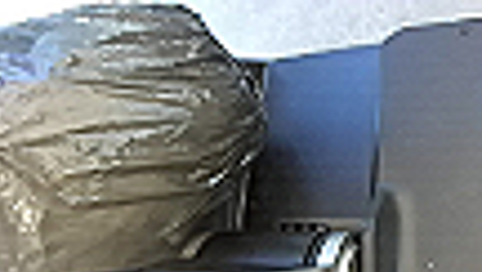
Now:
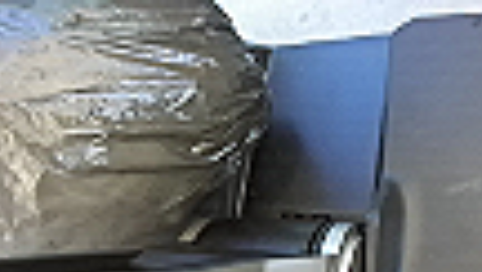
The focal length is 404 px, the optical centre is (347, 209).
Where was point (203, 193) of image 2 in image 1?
[201, 215]
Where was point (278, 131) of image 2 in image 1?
[275, 146]
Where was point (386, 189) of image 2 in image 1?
[381, 198]
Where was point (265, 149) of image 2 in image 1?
[263, 164]
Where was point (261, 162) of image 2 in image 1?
[260, 176]
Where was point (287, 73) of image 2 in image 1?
[283, 86]
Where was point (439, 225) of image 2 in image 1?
[435, 231]
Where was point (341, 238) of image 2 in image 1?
[336, 250]
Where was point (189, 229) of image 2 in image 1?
[189, 246]
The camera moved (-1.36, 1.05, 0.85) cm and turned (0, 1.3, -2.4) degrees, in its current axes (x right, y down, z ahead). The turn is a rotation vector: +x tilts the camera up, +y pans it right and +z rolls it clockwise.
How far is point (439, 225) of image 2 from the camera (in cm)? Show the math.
Same point in image 1: (435, 231)
Lens distortion: small
Without the rotation = (435, 231) rotated by (0, -1.3, 2.4) degrees = (424, 234)
Disparity in x = 424 - 439 = -15 px
Pixels from centre = 424 - 347 = 77 px
Depth = (focal length · move right - pixels from centre · move ahead) / disparity = (404 · (-1.36) - 77 · 0.85) / (-15) = (-549.44 - 65.45) / (-15) = -614.89 / (-15) = 41.0 cm
